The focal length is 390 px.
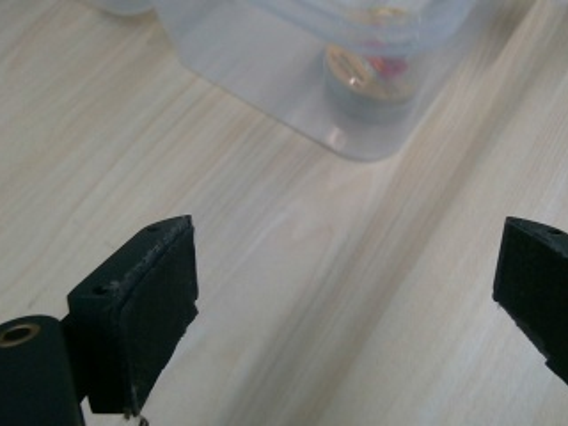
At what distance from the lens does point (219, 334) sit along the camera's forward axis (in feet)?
0.65

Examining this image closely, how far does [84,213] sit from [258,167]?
105mm

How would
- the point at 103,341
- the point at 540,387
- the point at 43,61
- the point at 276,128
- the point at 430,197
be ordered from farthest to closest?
the point at 43,61 → the point at 276,128 → the point at 430,197 → the point at 540,387 → the point at 103,341

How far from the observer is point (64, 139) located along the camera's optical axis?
0.841 ft

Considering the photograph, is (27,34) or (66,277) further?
(27,34)

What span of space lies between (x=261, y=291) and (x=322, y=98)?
12.8cm

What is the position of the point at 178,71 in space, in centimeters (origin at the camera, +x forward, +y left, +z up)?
(27.0, 7.2, 9.7)

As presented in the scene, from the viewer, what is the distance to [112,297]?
66 millimetres

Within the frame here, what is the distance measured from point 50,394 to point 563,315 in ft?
0.29

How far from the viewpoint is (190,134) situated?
248 millimetres

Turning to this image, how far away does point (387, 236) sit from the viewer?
0.21 metres

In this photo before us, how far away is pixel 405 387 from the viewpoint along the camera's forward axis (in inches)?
7.07

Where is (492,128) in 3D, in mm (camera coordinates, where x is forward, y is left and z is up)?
(229, -129, 52)

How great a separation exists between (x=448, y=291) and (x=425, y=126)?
0.10 meters

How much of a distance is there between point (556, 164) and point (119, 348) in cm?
24.5

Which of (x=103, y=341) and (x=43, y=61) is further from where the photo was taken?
(x=43, y=61)

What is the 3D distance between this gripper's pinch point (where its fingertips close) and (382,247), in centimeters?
10.1

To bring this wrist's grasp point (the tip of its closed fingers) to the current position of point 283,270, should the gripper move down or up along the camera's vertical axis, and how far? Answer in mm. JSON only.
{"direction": "down", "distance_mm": 23}

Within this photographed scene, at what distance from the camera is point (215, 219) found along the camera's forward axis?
0.22 m

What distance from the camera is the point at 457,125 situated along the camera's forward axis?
23.1cm

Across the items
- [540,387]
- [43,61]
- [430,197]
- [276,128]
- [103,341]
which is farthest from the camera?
[43,61]

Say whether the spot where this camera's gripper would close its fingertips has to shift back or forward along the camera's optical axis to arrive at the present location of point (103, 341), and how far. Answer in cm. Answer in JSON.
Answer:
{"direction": "back", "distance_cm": 4.6}

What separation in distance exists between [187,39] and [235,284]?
0.16 meters

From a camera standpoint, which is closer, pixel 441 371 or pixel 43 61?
pixel 441 371

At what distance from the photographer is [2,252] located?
0.752 feet

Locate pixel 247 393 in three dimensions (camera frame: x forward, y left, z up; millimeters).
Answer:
(187, 17, -87)

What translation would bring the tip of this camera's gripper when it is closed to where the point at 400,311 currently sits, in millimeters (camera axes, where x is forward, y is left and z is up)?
(81, -41, -43)
